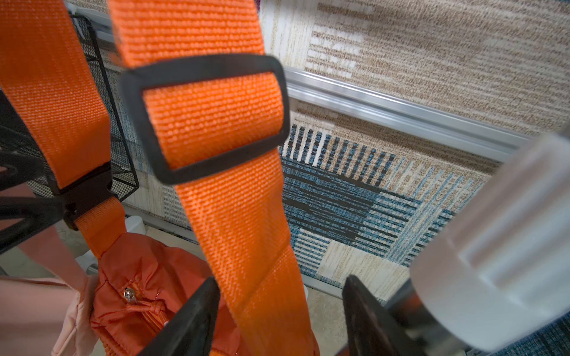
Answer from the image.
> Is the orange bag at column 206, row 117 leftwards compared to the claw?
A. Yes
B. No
A
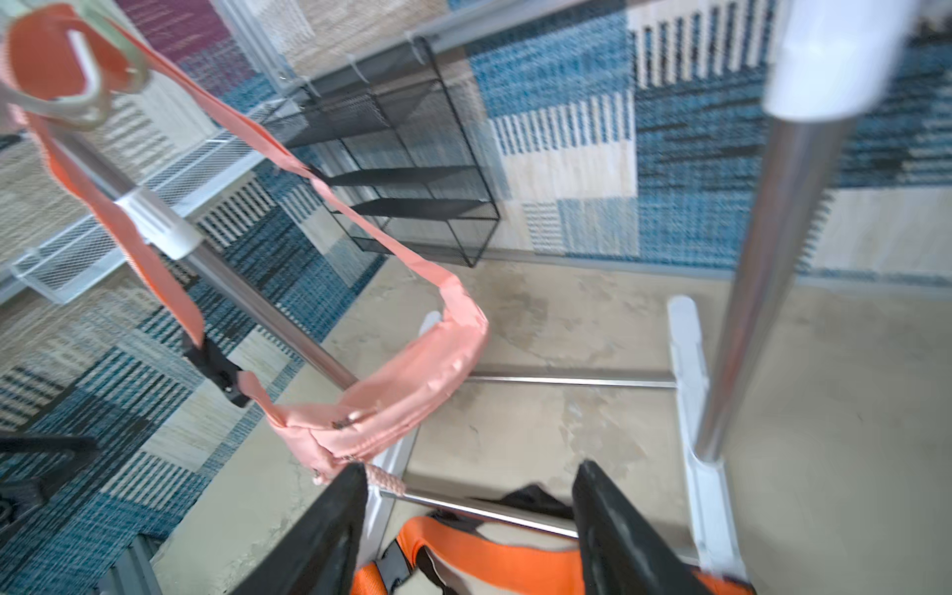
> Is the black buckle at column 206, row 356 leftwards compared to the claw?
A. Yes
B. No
A
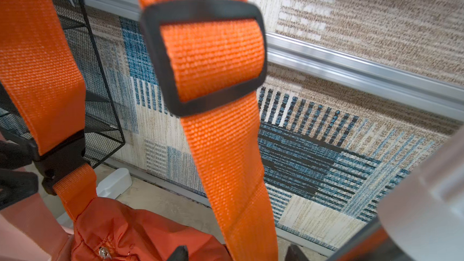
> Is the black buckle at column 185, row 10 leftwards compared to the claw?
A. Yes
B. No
A
